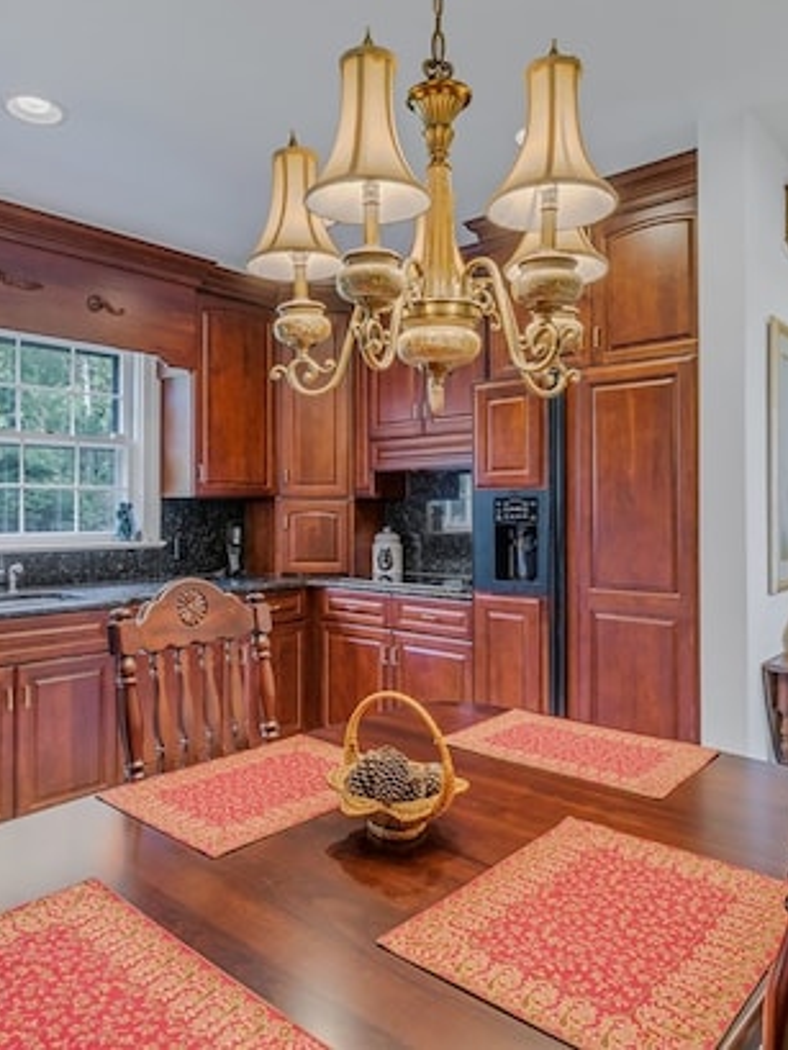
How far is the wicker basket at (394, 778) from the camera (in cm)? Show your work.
Edges: (351, 712), (450, 806)
Real size ≈ 20.6 cm
Apparent size = √((450 − 351)² + (806 − 712)²) = 137 px
Focal length ≈ 780 px
Depth = focal length × real size ÷ apparent size = 780 × 20.6 ÷ 137 = 117.3 cm
